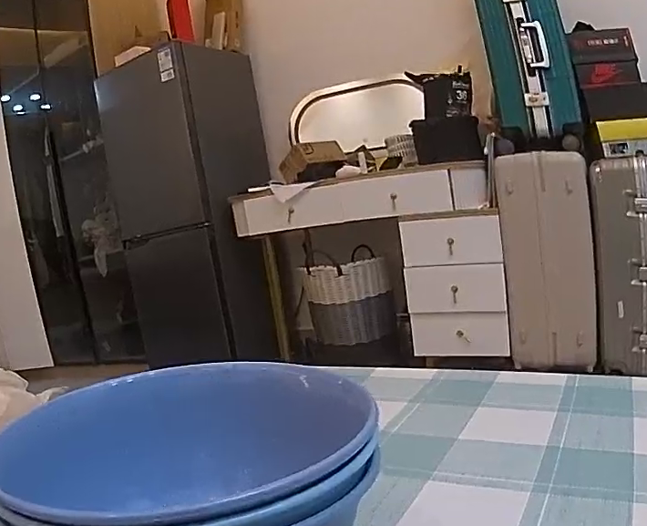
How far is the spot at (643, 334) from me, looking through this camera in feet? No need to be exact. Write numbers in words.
six feet
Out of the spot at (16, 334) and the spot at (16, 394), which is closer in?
the spot at (16, 394)
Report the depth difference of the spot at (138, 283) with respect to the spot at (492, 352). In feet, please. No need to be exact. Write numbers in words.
two feet
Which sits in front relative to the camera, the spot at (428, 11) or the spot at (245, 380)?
the spot at (245, 380)
